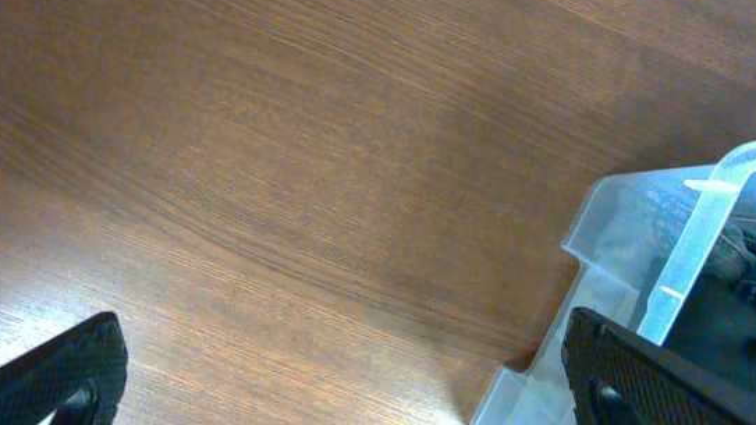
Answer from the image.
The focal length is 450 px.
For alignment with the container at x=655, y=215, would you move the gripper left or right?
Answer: From what I can see, right.
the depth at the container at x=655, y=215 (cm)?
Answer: Roughly 27.8 centimeters from the viewpoint.
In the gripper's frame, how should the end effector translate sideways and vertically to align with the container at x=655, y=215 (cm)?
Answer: Go 19.1 centimeters to the right and 7.2 centimeters down.
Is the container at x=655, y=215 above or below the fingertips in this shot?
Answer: In the shot, the container at x=655, y=215 is above the fingertips.
